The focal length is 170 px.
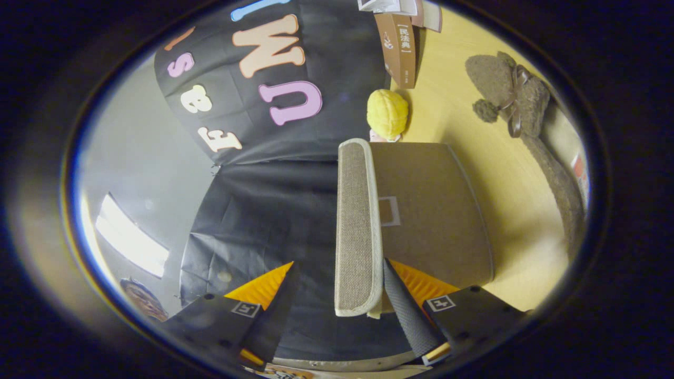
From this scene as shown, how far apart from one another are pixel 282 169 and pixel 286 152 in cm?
14.8

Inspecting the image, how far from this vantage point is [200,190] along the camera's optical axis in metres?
1.18

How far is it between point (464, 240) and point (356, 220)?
0.14m

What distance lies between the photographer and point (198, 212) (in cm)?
95.1

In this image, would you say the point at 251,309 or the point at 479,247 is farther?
the point at 479,247

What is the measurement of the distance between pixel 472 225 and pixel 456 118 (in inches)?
7.99

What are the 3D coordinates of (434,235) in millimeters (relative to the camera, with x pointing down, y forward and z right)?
(48, 161, 99)

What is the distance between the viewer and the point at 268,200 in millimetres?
936

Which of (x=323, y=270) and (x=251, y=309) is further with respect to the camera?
(x=323, y=270)

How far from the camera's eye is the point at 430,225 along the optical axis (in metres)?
0.17

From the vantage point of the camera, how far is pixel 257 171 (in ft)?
3.55

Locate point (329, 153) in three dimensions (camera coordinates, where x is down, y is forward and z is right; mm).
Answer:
(-315, 1078, -74)

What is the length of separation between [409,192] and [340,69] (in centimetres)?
72.7

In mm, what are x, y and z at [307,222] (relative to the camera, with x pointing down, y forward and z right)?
(152, 838, -170)

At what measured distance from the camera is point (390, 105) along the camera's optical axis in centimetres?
37.6

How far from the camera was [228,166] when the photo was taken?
3.888 ft

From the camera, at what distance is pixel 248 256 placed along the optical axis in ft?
2.47

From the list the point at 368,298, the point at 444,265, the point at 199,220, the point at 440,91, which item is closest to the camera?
the point at 368,298

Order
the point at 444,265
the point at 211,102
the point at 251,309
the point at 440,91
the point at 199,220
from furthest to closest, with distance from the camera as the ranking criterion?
the point at 199,220 > the point at 211,102 > the point at 440,91 > the point at 444,265 > the point at 251,309

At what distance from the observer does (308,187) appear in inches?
37.71

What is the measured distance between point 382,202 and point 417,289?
115 millimetres

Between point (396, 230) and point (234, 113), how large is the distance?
1083 millimetres

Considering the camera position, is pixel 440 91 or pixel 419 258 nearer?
pixel 419 258
